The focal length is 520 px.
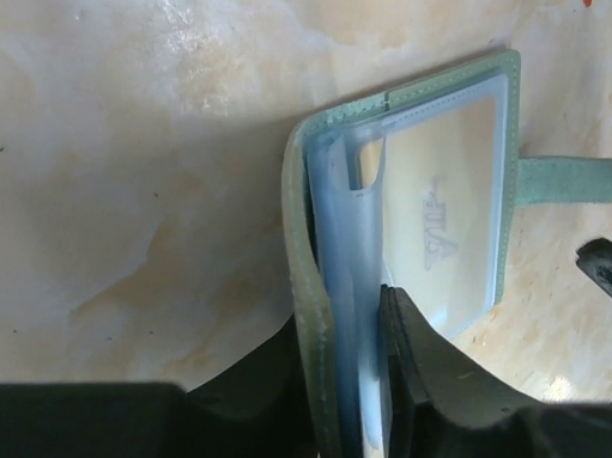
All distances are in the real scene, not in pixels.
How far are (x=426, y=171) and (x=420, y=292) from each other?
0.043 metres

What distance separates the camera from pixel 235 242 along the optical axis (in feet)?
0.428

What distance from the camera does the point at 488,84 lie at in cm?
15.8

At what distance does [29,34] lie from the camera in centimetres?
9.2

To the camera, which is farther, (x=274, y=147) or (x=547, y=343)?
(x=547, y=343)

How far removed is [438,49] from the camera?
14.8 centimetres

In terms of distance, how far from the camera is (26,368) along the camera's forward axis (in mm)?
112

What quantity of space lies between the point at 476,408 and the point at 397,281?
0.309 ft

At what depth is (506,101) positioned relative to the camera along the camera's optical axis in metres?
0.166

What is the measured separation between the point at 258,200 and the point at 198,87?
0.102 feet

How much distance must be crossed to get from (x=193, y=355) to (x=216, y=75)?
0.228 feet

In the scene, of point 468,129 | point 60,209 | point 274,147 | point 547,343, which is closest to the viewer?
point 60,209

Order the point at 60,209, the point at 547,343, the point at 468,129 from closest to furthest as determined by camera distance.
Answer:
the point at 60,209 < the point at 468,129 < the point at 547,343

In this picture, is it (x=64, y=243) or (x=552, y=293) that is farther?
(x=552, y=293)

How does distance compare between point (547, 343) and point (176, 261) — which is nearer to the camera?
point (176, 261)

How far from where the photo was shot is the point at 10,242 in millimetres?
102

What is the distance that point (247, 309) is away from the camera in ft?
0.458

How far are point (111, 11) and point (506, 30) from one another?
121 millimetres

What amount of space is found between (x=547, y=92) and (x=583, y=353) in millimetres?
195

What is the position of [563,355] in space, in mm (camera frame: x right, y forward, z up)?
(151, 287, -74)

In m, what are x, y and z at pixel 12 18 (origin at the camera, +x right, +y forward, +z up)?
(-0.048, 0.090, 0.035)

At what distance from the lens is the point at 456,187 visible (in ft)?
0.537

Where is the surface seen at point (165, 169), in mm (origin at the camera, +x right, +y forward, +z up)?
(-29, 114, 13)
